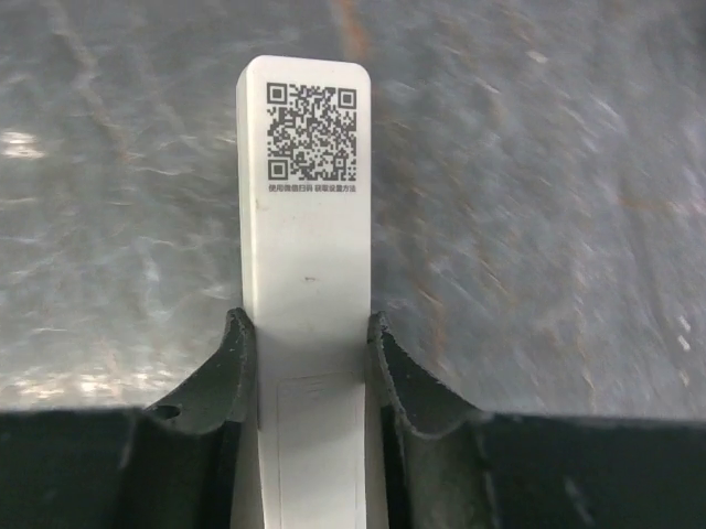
Input: If you stretched a string from point column 383, row 278 straight to point column 319, row 306, how long would it be? [inches]
Output: roughly 1.5 in
Input: At what distance from the camera does point column 651, row 265 appear? [inches]
Output: roughly 7.2 in
Input: Depth of point column 200, row 224 from the viewer? [inches]
Output: roughly 5.9 in
Input: For this image, determine the depth of point column 383, row 278. [inches]
Output: roughly 6.4 in
Input: In three-dimensional space, how far apart are point column 194, row 228 and point column 94, row 273? [inches]
Output: roughly 1.4 in
